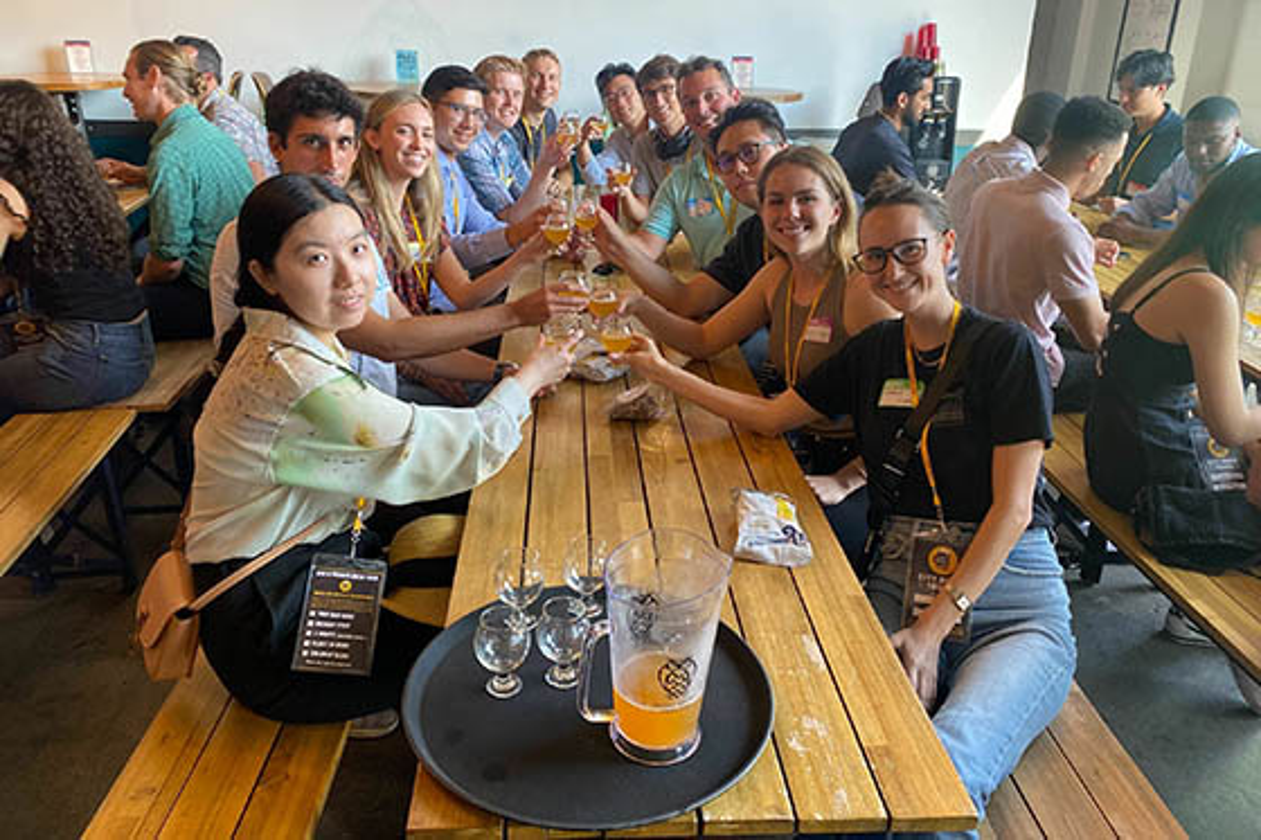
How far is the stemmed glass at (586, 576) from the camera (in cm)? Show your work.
Opposite edges: (595, 538), (585, 615)
Real size ≈ 13.4 cm
Apparent size = √((595 - 585)² + (615 - 538)²) = 78 px
Focal length ≈ 900 px
Distance from the camera = focal length · real size / apparent size = 900 · 13.4 / 78 = 154.6 cm
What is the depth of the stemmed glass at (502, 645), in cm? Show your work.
Opposite edges: (510, 606), (489, 696)
Real size ≈ 14.1 cm
Apparent size = √((510 - 489)² + (696 - 606)²) = 92 px
Distance from the camera = focal length · real size / apparent size = 900 · 14.1 / 92 = 137.9 cm
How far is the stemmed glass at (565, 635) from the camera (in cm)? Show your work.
Opposite edges: (570, 593), (549, 685)
Real size ≈ 14.6 cm
Apparent size = √((570 - 549)² + (685 - 593)²) = 94 px
Distance from the camera = focal length · real size / apparent size = 900 · 14.6 / 94 = 139.8 cm
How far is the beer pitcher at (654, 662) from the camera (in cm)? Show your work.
Opposite edges: (672, 528), (630, 760)
Real size ≈ 30.9 cm
Apparent size = √((672 - 630)² + (760 - 528)²) = 236 px
Distance from the camera = focal length · real size / apparent size = 900 · 30.9 / 236 = 117.8 cm
